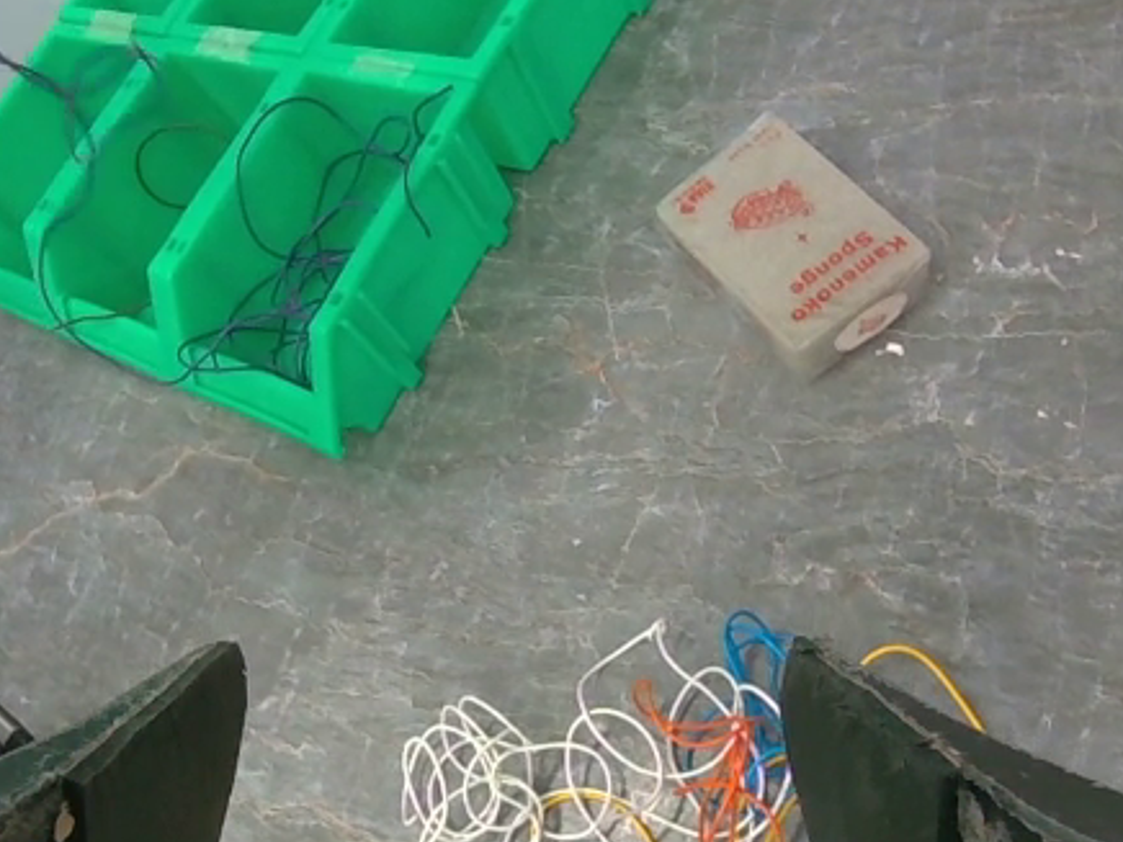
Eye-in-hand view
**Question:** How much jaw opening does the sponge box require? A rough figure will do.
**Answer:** 3 inches

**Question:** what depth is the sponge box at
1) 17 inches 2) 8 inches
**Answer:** 1)

